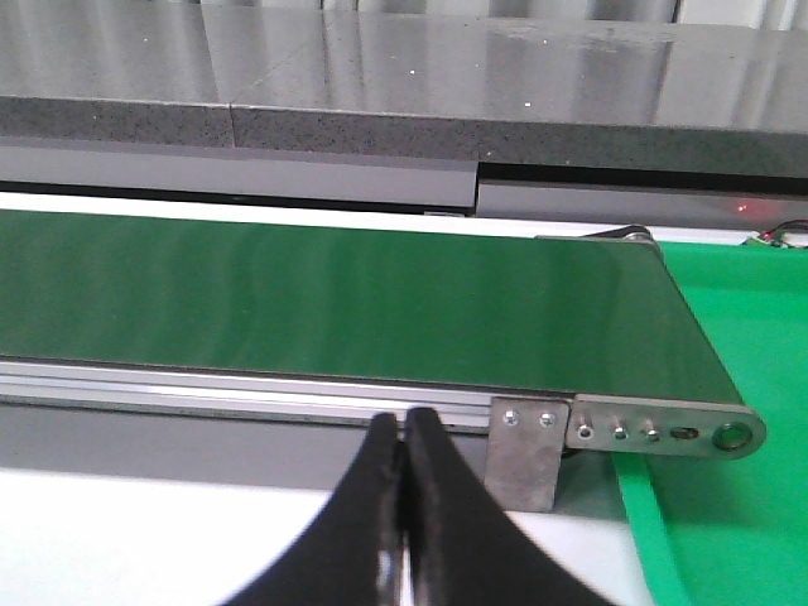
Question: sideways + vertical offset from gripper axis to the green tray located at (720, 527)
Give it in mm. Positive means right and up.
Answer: 146, -137

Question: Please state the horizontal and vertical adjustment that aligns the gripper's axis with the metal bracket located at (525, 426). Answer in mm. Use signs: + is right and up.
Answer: 52, -83

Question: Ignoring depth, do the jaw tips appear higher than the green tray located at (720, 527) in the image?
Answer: yes

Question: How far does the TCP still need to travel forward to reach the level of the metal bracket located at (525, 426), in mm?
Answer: 139

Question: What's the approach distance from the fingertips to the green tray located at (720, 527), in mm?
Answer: 140

